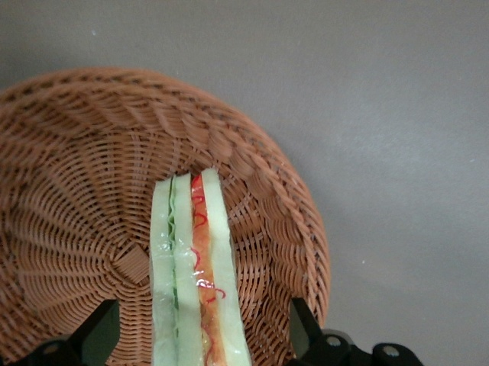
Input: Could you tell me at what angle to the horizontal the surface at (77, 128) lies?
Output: 50 deg
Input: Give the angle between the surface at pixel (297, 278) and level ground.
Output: 62 deg
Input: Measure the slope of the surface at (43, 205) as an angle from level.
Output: 5 deg
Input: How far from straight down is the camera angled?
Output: 11 deg
